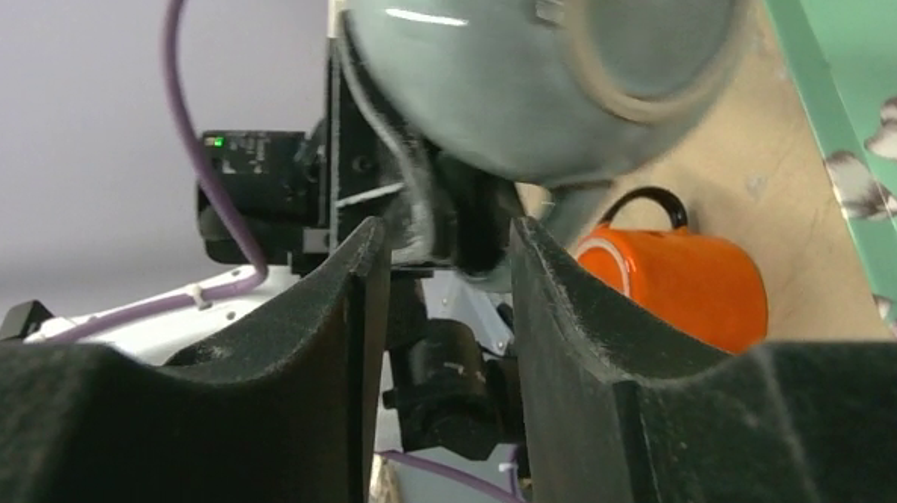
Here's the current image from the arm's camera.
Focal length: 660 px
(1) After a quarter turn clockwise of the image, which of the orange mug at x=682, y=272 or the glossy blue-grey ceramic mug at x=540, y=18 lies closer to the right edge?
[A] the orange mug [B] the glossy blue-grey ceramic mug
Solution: [B] the glossy blue-grey ceramic mug
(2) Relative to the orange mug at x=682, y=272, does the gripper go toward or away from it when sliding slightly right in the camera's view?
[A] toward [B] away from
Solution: [A] toward
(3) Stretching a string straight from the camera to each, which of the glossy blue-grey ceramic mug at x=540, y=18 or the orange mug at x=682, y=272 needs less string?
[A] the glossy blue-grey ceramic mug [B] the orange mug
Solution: [A] the glossy blue-grey ceramic mug
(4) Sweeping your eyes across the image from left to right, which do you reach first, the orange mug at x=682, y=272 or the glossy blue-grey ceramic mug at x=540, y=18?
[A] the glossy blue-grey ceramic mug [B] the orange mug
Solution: [A] the glossy blue-grey ceramic mug
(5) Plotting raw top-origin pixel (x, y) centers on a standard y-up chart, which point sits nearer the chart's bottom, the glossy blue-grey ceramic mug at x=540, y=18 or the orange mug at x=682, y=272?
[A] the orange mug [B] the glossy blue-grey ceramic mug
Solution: [B] the glossy blue-grey ceramic mug
